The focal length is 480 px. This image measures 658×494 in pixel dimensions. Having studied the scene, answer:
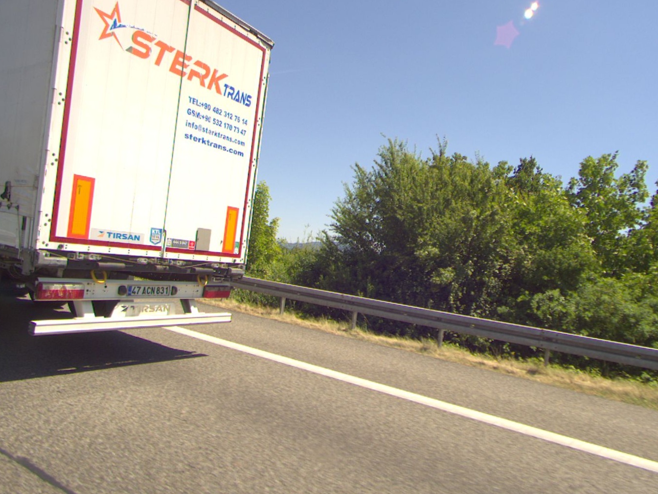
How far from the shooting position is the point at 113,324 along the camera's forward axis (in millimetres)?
7272

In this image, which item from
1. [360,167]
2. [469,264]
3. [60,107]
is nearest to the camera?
[60,107]

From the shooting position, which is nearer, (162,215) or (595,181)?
(162,215)

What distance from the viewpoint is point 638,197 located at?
12923mm

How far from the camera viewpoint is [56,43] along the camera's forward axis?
4393 millimetres

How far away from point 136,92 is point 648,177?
45.1 feet

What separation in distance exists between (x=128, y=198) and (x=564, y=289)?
31.9 feet

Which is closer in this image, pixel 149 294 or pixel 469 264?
pixel 149 294

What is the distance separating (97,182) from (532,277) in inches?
383

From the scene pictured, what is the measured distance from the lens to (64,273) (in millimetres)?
4569

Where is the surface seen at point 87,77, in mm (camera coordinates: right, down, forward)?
(-1919, -1309, 4067)

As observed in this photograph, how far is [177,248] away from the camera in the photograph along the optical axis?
435cm

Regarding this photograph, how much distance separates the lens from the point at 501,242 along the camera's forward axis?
12.4 meters

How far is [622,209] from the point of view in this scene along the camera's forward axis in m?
13.1

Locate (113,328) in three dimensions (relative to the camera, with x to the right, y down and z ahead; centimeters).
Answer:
(-313, 115, 731)

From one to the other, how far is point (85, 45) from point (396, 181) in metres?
9.46

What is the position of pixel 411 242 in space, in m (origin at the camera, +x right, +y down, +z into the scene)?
(2.36, -0.13, 13.51)

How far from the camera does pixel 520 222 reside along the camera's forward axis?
1410cm

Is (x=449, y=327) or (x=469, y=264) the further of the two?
(x=469, y=264)

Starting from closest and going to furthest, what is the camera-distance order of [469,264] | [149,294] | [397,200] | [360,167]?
[149,294] → [469,264] → [397,200] → [360,167]

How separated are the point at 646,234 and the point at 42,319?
1380 cm

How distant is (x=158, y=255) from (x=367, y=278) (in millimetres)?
10010

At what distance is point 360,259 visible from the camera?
14008mm
